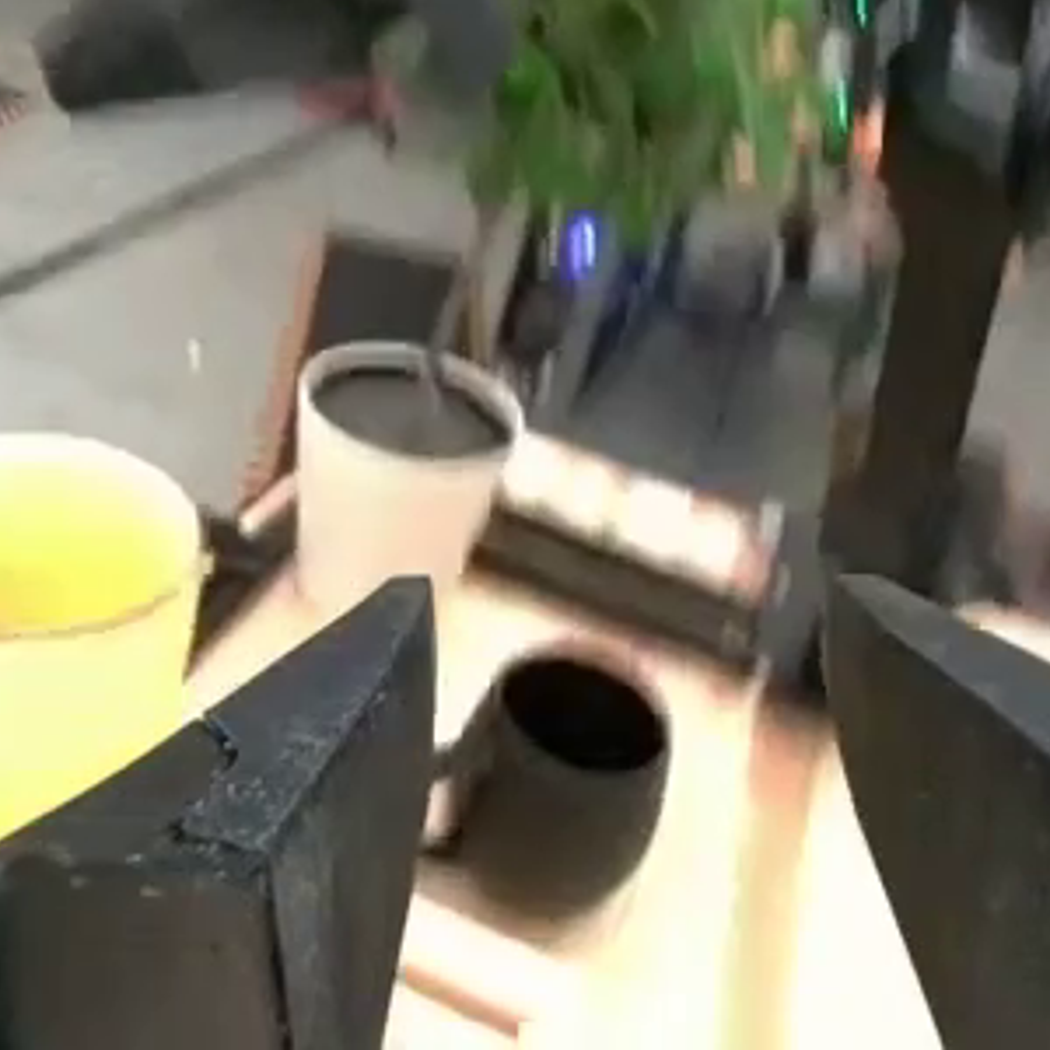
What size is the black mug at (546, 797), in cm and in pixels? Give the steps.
Physical size: about 12.4 cm
Edge pixels: (480, 892), (629, 680)
Size in the image = sqrt((629 - 480)^2 + (892 - 680)^2) = 259 px
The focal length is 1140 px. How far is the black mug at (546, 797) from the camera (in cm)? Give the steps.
Depth = focal length * physical size / size in the image = 1140 * 12.4 / 259 = 54.6 cm
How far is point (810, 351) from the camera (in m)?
3.10
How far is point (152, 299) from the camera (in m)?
2.74
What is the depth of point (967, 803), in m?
0.08
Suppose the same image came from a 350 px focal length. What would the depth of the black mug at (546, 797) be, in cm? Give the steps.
Depth = focal length * physical size / size in the image = 350 * 12.4 / 259 = 16.8 cm
